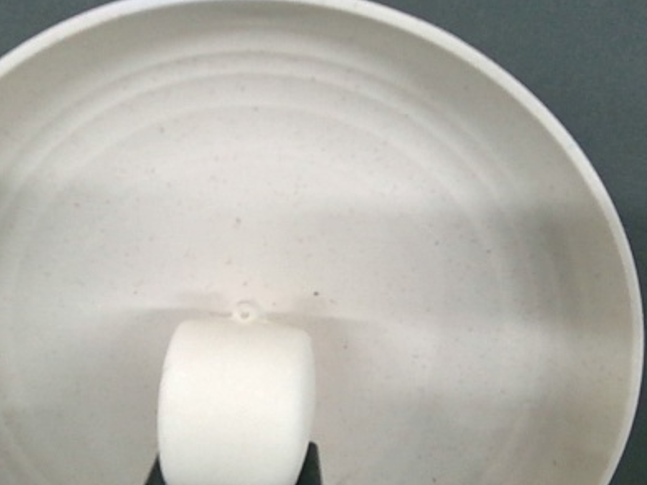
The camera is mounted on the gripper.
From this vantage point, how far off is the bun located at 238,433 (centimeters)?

~13.2 centimeters

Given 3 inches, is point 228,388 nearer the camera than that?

nope

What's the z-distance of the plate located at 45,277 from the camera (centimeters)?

~17.4 centimeters

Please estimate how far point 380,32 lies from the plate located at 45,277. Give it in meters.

~0.111 meters

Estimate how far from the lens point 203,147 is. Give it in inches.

~6.7 inches

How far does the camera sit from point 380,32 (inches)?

~5.7 inches

